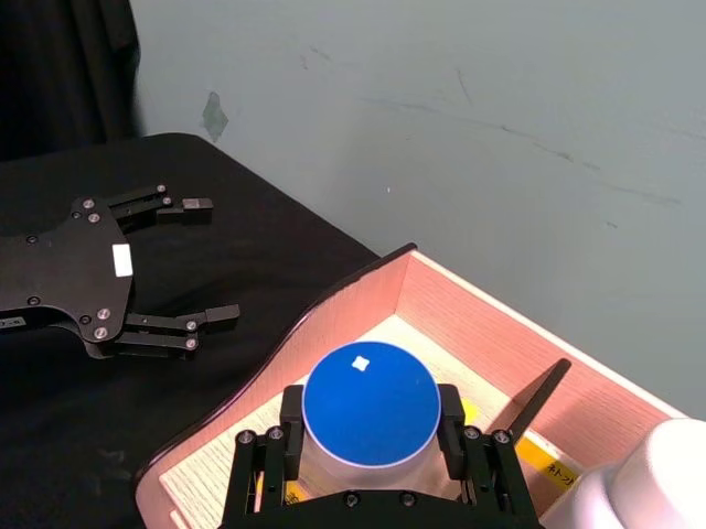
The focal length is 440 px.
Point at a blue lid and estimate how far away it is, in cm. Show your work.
Pixel: (371, 405)
Edge pixels: (302, 403), (439, 403)
Apparent span = 439 - 302 = 137 px
Actual span ≈ 4.6 cm
Depth = focal length · actual span / apparent span = 440 · 4.6 / 137 = 14.8 cm
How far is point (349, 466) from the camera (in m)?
0.133
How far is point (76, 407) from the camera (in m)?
0.306
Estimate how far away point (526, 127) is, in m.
0.335
